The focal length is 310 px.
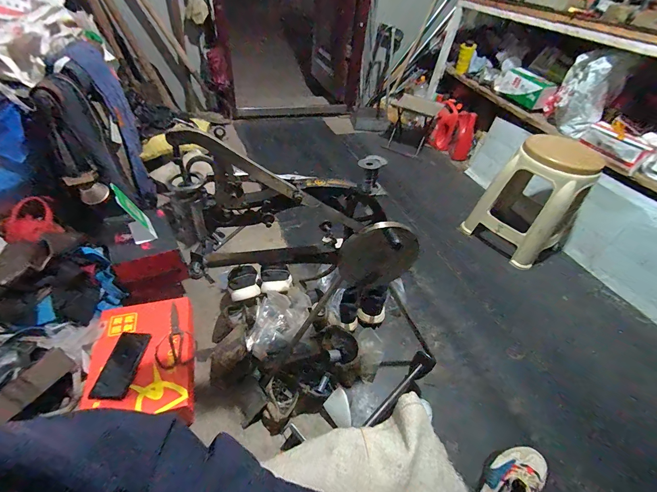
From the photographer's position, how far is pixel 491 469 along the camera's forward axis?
69.5 cm

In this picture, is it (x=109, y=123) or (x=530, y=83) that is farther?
(x=530, y=83)

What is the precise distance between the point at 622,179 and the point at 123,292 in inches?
61.16

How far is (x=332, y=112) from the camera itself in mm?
1923

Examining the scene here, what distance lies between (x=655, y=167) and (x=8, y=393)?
1697mm

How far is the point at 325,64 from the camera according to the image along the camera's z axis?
1.914 metres

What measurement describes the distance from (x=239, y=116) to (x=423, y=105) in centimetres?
99.6

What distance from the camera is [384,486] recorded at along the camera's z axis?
13.77 inches

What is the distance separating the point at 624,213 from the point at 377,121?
1.270m

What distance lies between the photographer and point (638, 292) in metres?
1.022

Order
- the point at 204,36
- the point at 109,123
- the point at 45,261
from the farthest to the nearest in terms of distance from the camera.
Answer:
the point at 204,36
the point at 109,123
the point at 45,261

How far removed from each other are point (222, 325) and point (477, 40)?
5.440ft

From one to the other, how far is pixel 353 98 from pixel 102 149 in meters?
1.418

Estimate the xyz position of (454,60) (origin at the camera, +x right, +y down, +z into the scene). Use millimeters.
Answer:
(626, -924, 1564)

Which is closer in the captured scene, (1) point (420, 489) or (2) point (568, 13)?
(1) point (420, 489)

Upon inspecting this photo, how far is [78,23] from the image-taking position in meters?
1.081

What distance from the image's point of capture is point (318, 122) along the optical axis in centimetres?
180.8

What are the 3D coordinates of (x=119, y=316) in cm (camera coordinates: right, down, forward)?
(-50.8, 17.2, 76.4)

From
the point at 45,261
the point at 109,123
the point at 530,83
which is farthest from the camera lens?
the point at 530,83

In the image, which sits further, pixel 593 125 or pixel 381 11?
pixel 381 11

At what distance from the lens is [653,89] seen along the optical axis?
3.220ft

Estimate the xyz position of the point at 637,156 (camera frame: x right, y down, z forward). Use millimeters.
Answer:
(984, -286, 1003)

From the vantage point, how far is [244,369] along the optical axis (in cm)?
77.2
